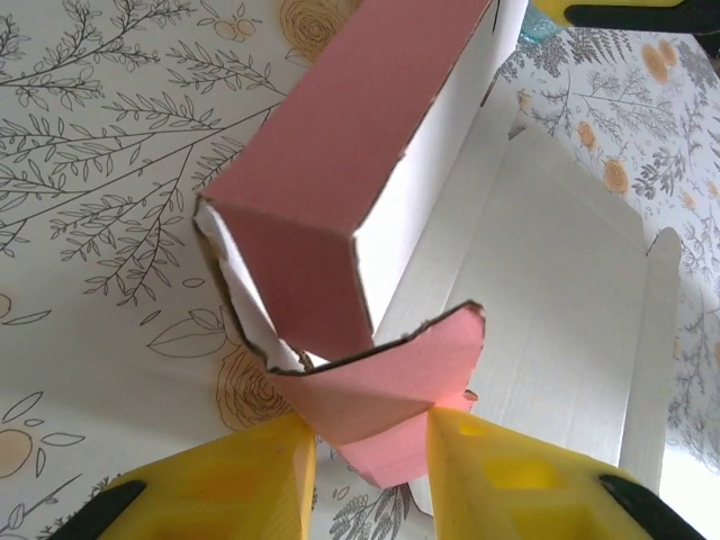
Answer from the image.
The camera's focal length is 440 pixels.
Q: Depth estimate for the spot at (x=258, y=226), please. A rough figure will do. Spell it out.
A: sixty-six millimetres
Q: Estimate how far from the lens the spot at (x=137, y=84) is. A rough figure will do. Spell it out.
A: one hundred sixty-eight millimetres
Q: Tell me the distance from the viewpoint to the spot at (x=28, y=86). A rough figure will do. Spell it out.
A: one hundred forty-nine millimetres
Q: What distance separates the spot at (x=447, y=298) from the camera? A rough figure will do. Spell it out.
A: two hundred seventeen millimetres
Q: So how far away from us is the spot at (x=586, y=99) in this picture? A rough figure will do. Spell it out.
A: three hundred thirty-four millimetres
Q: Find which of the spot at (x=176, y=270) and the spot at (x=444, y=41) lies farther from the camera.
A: the spot at (x=176, y=270)
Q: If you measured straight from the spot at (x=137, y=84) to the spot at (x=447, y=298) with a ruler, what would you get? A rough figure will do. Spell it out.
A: one hundred sixty-two millimetres
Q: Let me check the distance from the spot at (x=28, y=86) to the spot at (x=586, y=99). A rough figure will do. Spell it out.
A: three hundred forty-eight millimetres
